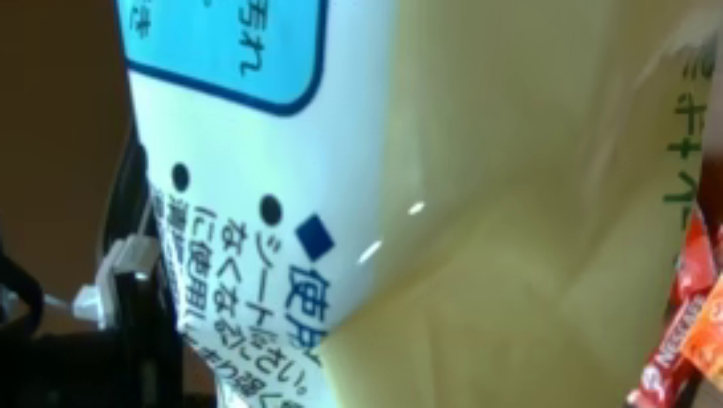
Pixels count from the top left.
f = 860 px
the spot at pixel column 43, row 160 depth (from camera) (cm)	90.3
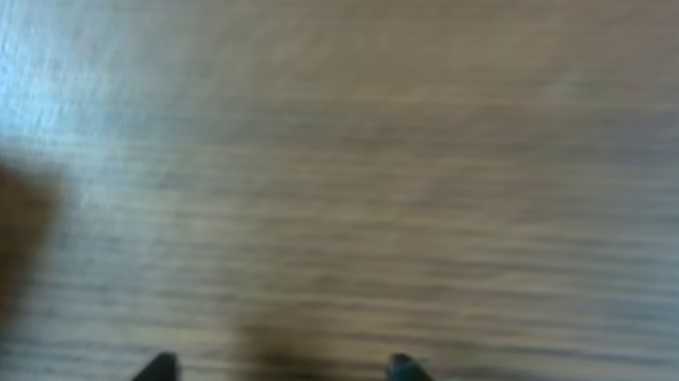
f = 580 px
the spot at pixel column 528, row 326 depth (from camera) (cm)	11.2
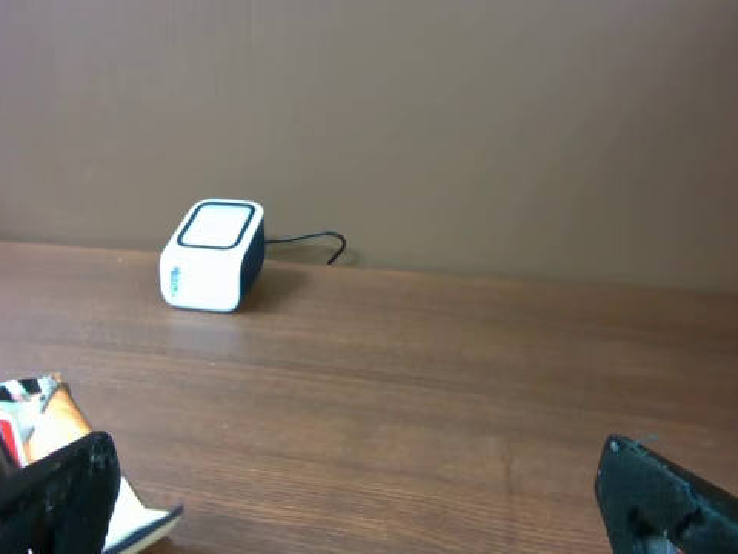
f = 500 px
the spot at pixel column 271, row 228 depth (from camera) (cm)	64.4
